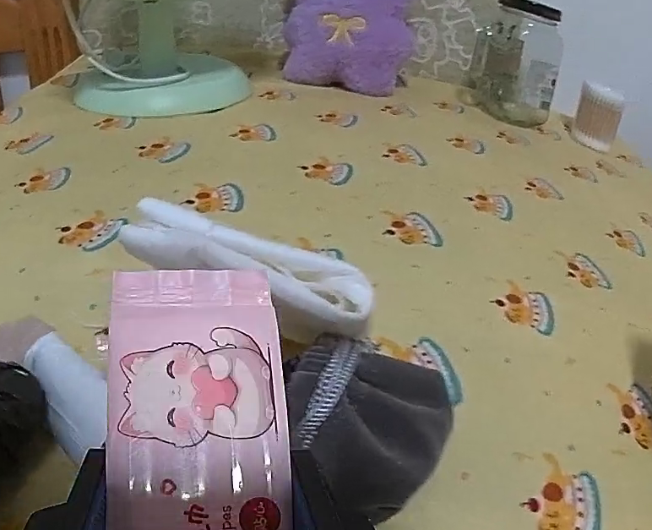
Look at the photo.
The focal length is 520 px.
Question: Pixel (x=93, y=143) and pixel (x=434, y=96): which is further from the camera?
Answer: Probably pixel (x=434, y=96).

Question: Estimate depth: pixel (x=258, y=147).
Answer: Pixel (x=258, y=147) sits about 38.0 cm away.

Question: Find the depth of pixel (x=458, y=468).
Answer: 17.4 cm from the camera.

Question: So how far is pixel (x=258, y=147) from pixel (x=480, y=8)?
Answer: Around 39.9 cm.

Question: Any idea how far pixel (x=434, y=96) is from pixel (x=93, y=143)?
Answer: They're about 38.1 cm apart.

